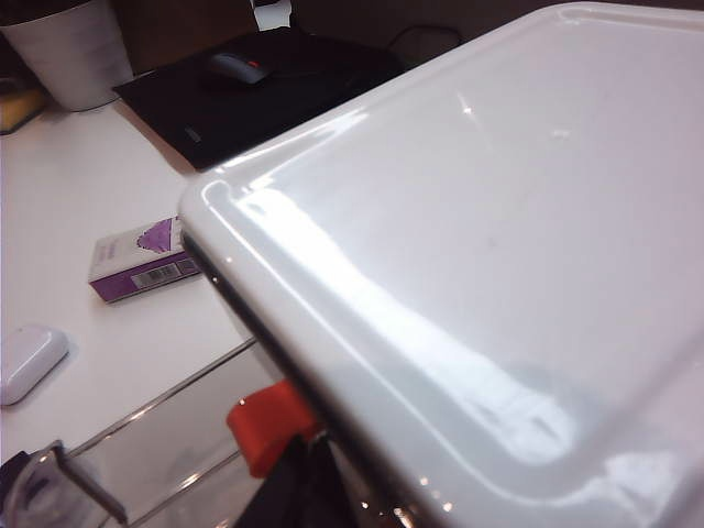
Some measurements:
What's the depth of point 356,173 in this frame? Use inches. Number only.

5.1

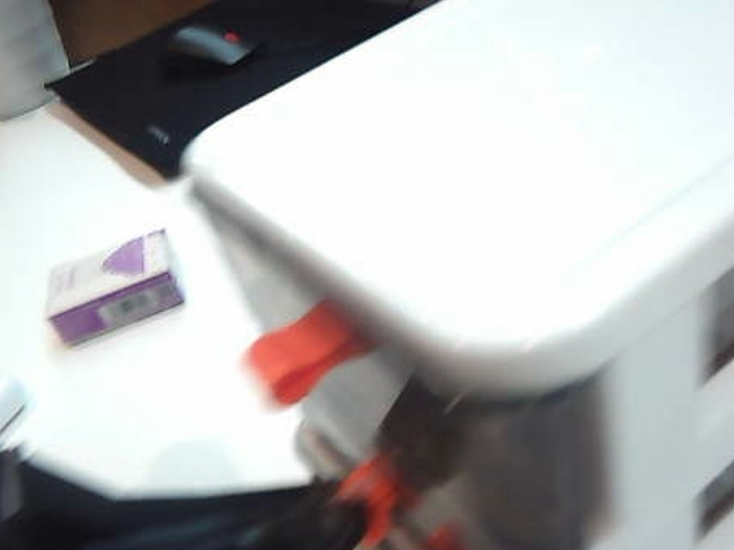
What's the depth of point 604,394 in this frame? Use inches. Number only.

4.4

